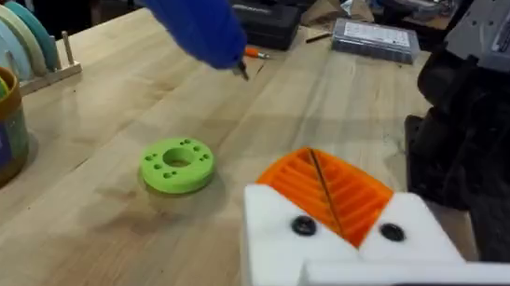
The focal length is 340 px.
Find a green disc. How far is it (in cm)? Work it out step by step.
Position in the image: (177, 159)
Endpoints: (141, 165), (213, 165)
Size in the image = 213 - 141 = 72 px
Actual size ~ 8.5 cm
Depth = focal length * actual size / size in the image = 340 * 8.5 / 72 = 40.1 cm
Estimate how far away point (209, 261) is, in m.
0.321
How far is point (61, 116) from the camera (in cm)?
49.5
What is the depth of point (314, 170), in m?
0.157
